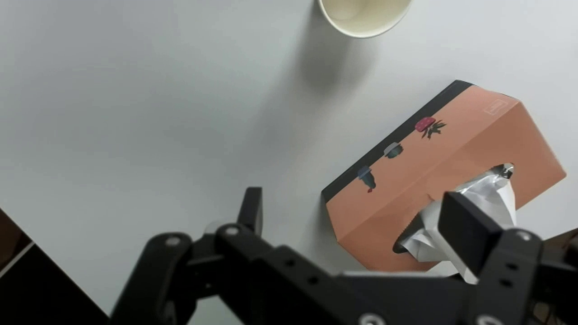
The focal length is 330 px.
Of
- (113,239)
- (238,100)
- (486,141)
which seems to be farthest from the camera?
(113,239)

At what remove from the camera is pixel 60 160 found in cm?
44.3

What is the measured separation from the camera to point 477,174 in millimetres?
347

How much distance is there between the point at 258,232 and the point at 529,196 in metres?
0.356

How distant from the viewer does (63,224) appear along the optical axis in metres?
0.484

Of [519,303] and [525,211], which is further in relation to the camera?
[525,211]

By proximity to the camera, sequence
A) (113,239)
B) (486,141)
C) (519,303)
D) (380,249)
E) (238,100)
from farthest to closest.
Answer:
(113,239) > (238,100) > (380,249) > (486,141) > (519,303)

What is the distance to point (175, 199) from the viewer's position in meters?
0.480

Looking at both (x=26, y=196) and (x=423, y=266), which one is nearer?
(x=423, y=266)

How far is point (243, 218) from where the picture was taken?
0.419 ft

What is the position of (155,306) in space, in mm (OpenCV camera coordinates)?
(-33, 35, 81)

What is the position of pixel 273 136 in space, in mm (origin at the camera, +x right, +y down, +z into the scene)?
(-24, -37, 450)

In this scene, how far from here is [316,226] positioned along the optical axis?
51.5 cm

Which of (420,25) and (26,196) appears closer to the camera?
(420,25)

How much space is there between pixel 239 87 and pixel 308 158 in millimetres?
136

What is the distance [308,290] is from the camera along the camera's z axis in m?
0.081

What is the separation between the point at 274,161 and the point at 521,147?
0.943 ft

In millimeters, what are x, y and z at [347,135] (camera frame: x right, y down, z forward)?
(77, -40, 456)

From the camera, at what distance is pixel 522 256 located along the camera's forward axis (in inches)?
3.85

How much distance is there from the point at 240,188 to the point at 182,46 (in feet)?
0.665

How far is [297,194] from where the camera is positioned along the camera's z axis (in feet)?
1.606

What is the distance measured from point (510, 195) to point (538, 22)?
0.810 ft

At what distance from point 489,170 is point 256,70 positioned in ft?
0.939
